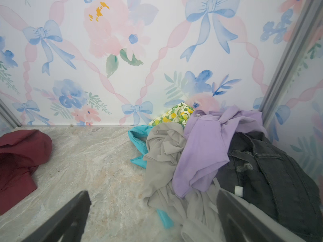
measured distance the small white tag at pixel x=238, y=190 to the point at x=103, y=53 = 21.6 in
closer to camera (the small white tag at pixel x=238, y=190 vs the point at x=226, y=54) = the small white tag at pixel x=238, y=190
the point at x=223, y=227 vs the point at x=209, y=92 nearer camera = the point at x=223, y=227
